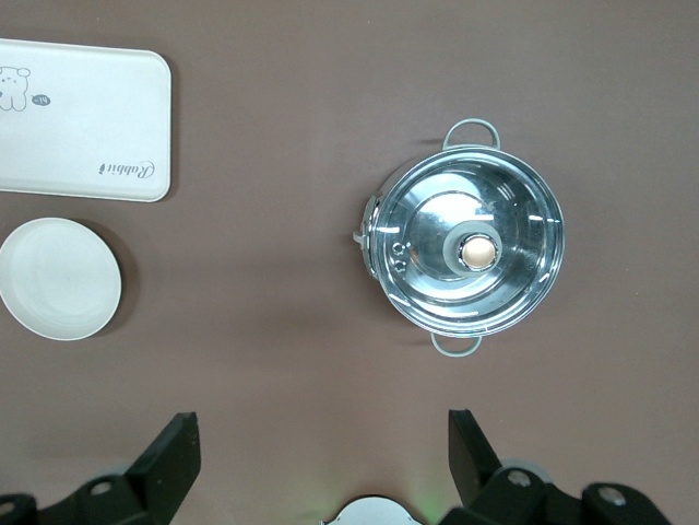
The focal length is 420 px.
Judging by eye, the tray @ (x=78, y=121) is 64.0 centimetres from the camera.
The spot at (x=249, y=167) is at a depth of 65.0 centimetres.
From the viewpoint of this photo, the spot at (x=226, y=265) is 67.8 centimetres away.
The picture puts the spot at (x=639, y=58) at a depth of 61.0 centimetres.
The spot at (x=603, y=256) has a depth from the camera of 66.1 centimetres.
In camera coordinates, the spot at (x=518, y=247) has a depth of 58.9 centimetres.
